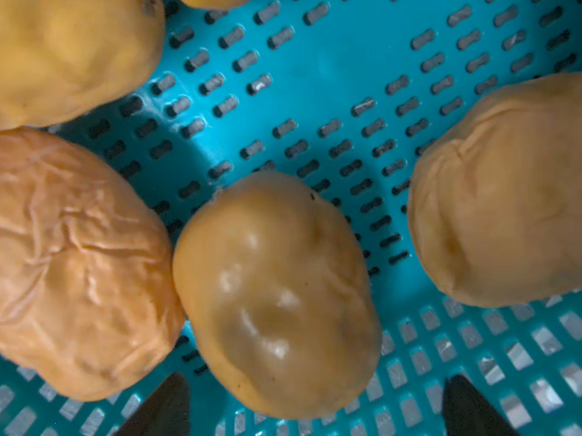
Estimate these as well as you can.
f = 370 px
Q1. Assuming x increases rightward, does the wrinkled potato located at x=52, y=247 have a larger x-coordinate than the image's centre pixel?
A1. No.

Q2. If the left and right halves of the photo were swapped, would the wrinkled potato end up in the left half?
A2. No.

